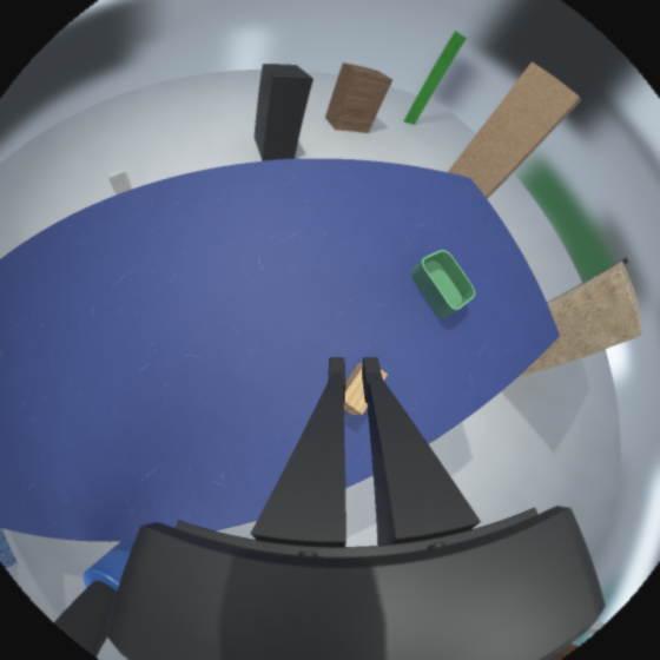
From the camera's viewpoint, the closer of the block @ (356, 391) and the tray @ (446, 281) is the block.
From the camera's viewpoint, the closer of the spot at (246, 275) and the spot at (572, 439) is the spot at (246, 275).
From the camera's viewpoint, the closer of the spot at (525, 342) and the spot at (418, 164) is the spot at (525, 342).
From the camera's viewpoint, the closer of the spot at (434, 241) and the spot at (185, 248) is the spot at (185, 248).
